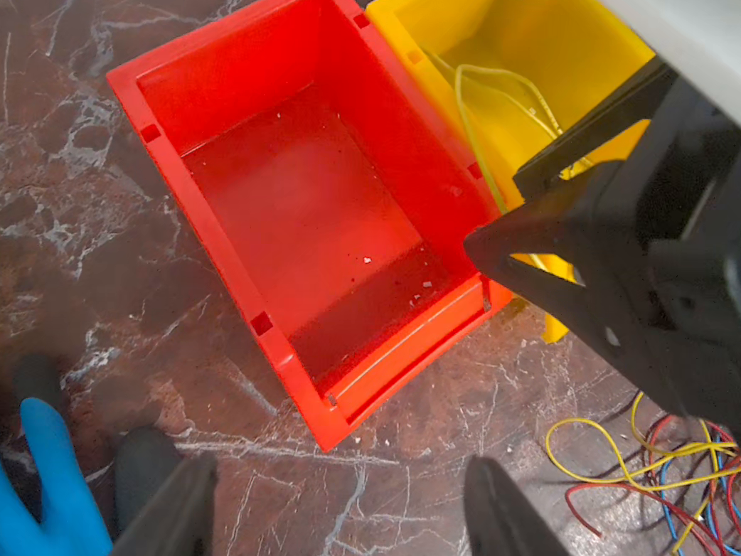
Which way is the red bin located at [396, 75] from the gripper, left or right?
Right
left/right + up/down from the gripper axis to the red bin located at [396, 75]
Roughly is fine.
3 centimetres right, 4 centimetres up
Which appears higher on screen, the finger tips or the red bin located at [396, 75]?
The red bin located at [396, 75]
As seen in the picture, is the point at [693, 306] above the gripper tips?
Yes
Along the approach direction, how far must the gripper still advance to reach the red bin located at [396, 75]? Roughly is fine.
17 centimetres
